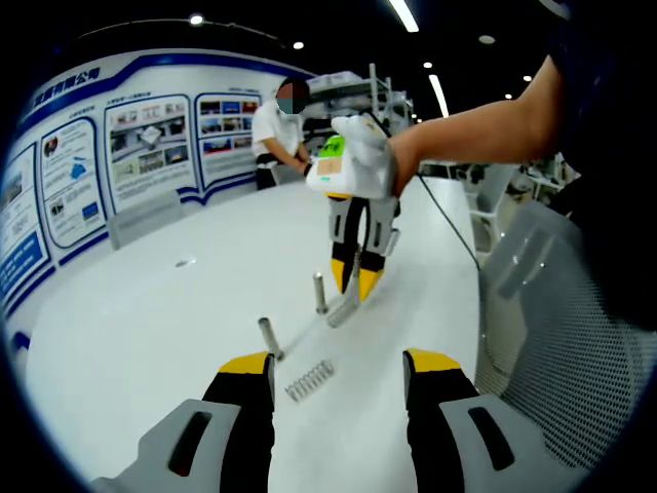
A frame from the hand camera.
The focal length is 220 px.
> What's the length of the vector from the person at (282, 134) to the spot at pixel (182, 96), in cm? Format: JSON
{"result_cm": 136.4}
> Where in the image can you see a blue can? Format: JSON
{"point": null}
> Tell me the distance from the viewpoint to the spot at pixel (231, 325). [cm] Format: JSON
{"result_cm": 26.4}
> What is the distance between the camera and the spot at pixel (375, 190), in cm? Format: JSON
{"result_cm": 18.7}
